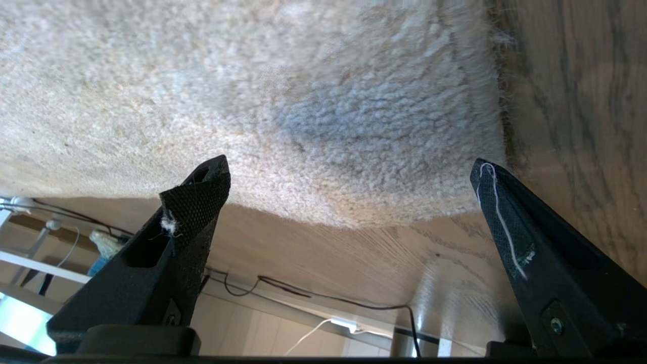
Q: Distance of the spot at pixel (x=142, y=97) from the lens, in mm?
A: 183 millimeters
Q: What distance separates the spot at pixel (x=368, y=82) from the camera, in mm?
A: 121 millimeters
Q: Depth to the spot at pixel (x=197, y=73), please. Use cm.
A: 14 centimeters
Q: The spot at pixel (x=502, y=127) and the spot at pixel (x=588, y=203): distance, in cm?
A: 9 centimeters
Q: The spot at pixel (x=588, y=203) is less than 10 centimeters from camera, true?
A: no
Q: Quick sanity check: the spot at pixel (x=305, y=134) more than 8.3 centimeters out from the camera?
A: yes
